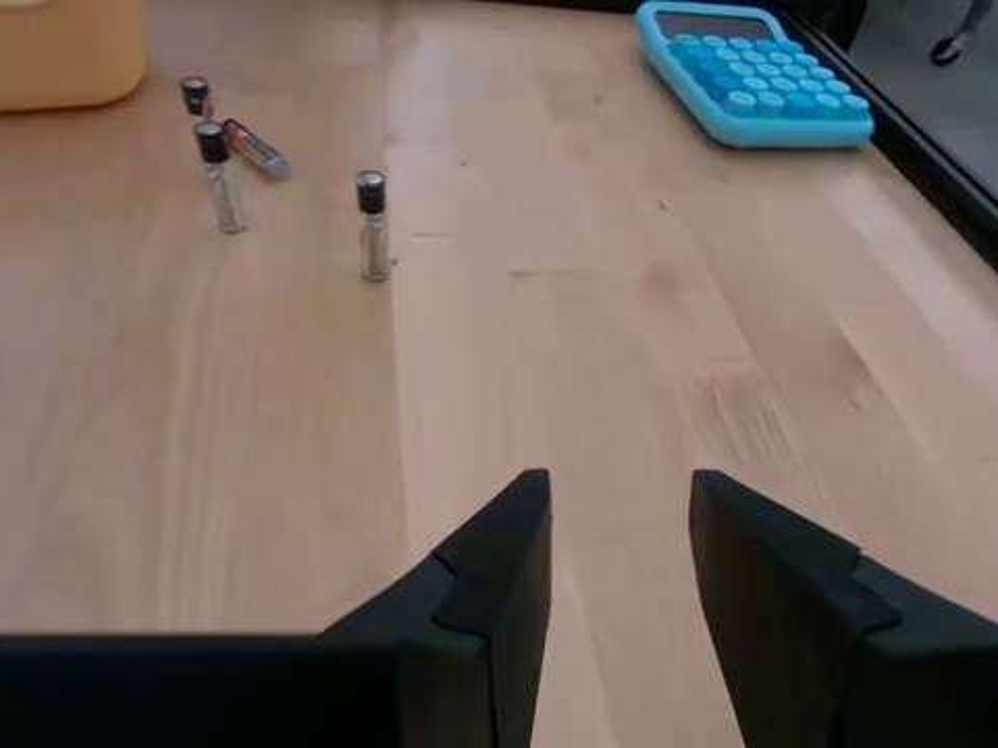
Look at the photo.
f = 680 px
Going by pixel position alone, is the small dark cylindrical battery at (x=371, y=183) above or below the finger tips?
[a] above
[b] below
a
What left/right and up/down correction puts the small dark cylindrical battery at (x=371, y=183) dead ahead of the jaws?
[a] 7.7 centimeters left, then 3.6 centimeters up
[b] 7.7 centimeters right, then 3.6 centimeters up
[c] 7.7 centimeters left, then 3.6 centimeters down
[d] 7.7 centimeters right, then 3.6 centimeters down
a
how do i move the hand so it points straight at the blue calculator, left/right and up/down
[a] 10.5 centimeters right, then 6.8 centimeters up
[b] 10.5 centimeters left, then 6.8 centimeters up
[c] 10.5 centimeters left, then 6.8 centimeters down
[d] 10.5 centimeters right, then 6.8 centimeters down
a
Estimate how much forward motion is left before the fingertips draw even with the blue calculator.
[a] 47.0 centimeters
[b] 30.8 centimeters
b
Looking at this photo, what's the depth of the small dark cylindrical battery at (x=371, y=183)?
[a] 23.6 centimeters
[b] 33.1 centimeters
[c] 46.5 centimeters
a
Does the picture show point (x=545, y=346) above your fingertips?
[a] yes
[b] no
a
